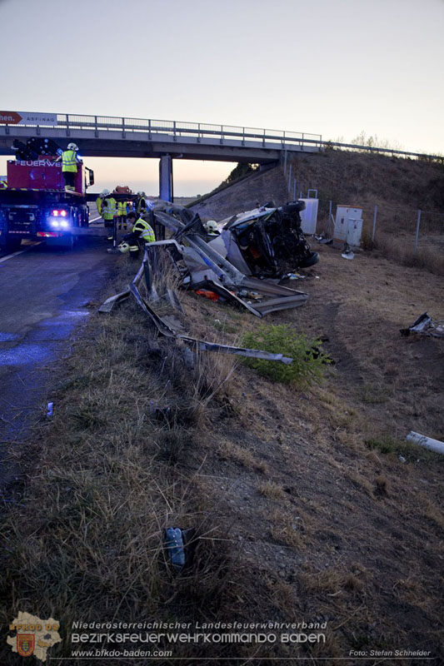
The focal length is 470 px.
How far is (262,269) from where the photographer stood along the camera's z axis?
12.7 m

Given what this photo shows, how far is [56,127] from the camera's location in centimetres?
3600

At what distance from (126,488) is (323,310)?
9031 mm

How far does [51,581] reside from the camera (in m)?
2.24

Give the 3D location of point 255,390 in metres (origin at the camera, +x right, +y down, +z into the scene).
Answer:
(0.38, 0.65, 5.38)

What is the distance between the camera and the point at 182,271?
10281 millimetres

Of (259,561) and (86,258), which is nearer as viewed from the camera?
(259,561)

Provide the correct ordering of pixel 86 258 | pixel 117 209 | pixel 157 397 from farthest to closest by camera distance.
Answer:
pixel 117 209, pixel 86 258, pixel 157 397

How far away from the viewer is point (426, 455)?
518 centimetres

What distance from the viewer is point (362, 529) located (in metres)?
3.42

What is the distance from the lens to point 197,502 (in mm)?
2912

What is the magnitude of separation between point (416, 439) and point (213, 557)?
12.3ft

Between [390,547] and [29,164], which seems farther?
[29,164]

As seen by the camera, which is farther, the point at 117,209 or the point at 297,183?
the point at 297,183

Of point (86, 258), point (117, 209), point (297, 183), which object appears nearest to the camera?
point (86, 258)

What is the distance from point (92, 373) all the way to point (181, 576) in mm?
2629

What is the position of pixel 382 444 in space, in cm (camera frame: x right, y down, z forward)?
(175, 122, 514)

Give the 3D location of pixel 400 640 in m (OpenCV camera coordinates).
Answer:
(0.94, 1.63, 2.49)

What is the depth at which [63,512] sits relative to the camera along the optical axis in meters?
2.62

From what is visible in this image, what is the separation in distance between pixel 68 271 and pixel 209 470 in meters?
9.28

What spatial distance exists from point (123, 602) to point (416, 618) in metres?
1.69

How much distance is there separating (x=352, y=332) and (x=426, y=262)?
9.48m

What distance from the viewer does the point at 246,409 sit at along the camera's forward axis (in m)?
4.71
